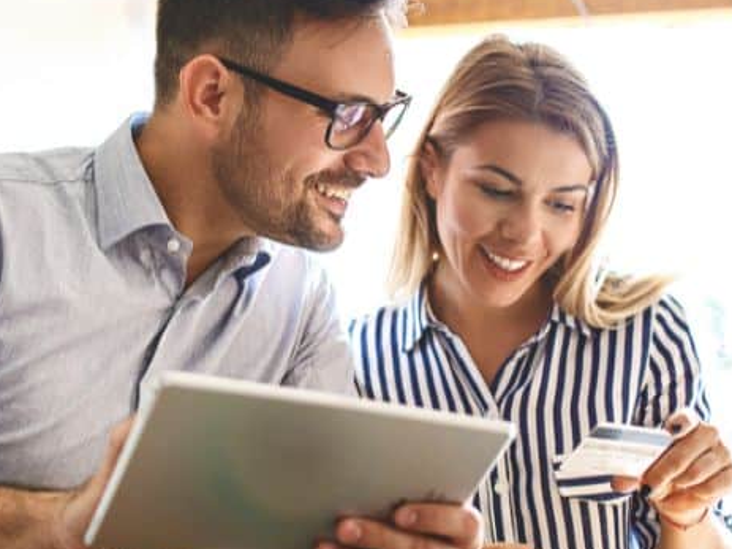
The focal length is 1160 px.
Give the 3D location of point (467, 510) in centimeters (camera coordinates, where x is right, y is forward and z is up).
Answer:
(10, 111, -22)

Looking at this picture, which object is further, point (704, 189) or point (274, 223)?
point (704, 189)

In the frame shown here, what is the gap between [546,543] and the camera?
1944 mm

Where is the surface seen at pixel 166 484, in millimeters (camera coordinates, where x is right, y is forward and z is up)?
(-164, 943, -173)

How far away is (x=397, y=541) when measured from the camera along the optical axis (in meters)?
1.08

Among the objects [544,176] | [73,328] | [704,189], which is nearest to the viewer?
[73,328]

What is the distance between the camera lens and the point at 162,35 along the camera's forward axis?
73.2 inches

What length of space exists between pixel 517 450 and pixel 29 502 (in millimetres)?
1026

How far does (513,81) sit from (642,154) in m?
1.23

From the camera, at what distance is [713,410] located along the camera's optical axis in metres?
2.08

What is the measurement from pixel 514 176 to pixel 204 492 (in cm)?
108

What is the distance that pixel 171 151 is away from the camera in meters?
1.74

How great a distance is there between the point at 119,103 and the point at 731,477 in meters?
2.30

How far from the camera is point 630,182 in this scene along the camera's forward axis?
2.06m

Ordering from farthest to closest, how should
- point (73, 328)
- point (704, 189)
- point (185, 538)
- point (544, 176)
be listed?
point (704, 189), point (544, 176), point (73, 328), point (185, 538)

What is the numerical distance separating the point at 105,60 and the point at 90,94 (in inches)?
5.5

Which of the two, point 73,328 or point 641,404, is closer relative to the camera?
point 73,328

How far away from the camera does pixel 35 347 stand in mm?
1514

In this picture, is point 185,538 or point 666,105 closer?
point 185,538

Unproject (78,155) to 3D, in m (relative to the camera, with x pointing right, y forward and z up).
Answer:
(-0.43, 1.72, 0.18)

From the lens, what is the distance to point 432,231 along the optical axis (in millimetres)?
2135

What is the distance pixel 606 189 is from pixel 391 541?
1099 millimetres

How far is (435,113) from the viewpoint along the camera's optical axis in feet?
6.89
